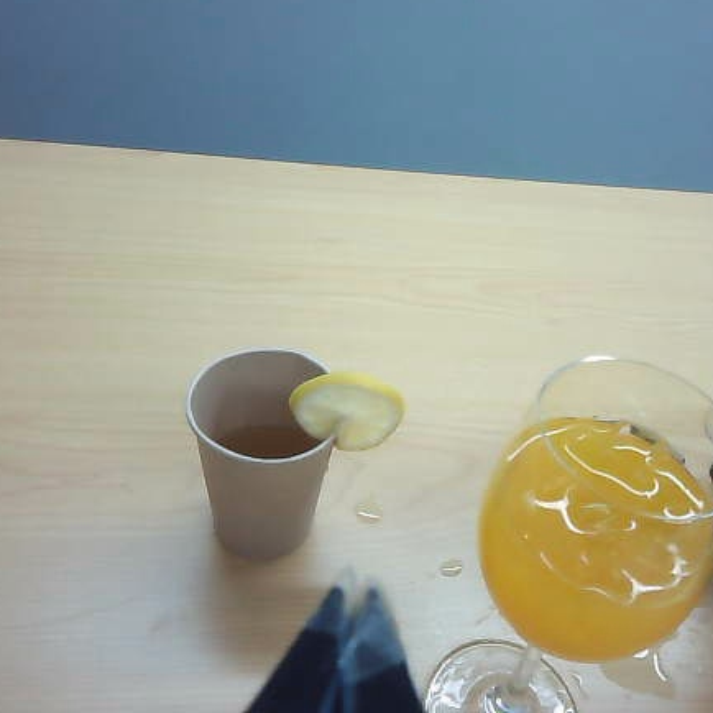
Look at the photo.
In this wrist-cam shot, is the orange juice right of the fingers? Yes.
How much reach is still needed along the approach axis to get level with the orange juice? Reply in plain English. Roughly 10.8 cm.
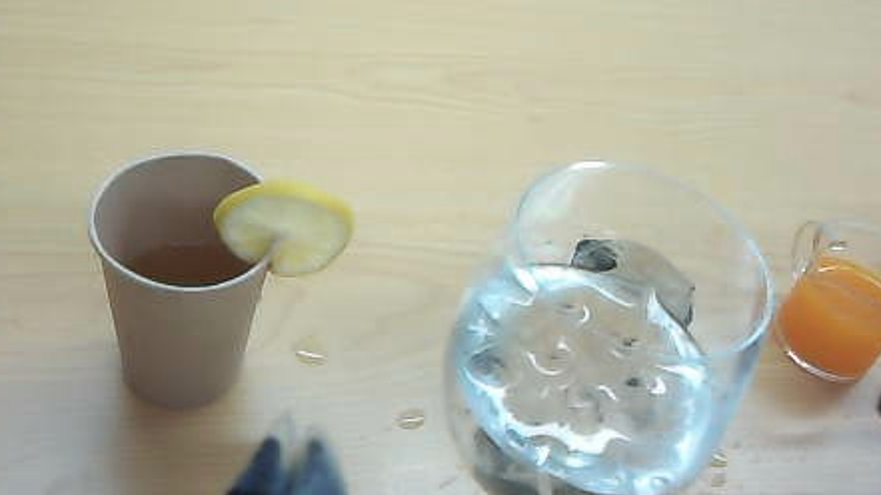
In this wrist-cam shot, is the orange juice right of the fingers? Yes.
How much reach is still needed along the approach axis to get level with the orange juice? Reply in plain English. Roughly 27.6 cm.
